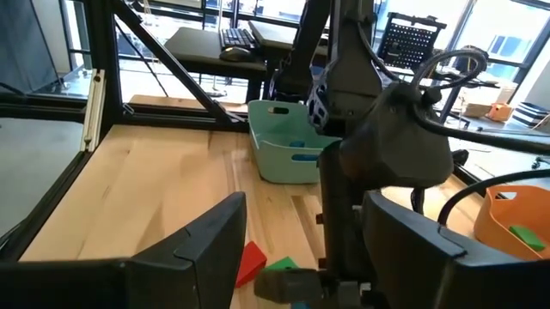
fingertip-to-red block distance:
8.8 inches
